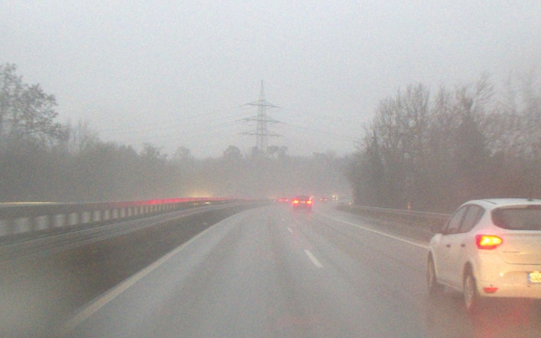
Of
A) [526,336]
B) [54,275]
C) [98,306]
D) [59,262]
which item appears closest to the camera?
[526,336]

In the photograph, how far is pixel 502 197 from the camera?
1093 centimetres

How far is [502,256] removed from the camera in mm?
10301

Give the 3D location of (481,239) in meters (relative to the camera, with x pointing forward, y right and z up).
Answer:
(11.46, 2.73, -0.88)

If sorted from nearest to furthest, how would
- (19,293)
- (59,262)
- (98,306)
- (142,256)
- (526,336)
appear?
(526,336) < (98,306) < (19,293) < (59,262) < (142,256)

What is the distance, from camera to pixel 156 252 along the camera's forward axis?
22.4 meters

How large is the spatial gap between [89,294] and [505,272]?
19.6ft

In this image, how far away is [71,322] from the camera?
1037cm

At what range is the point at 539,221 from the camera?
1007 centimetres

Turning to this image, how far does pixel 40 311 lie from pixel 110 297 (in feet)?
5.65

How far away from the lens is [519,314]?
994 cm

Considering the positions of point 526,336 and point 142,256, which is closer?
point 526,336

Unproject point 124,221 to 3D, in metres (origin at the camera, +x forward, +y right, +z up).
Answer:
(24.79, -4.08, -1.39)

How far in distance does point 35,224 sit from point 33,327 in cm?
579

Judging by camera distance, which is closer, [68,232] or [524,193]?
[524,193]

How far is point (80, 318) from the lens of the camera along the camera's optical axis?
35.4 ft

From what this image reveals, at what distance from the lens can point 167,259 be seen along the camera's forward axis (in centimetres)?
2050

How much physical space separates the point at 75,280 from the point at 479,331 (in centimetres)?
745

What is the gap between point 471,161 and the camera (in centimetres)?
5562

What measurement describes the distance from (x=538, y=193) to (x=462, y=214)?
0.90 meters

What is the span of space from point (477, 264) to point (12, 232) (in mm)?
7398

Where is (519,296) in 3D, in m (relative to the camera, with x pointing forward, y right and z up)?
(10.00, 2.83, -1.38)
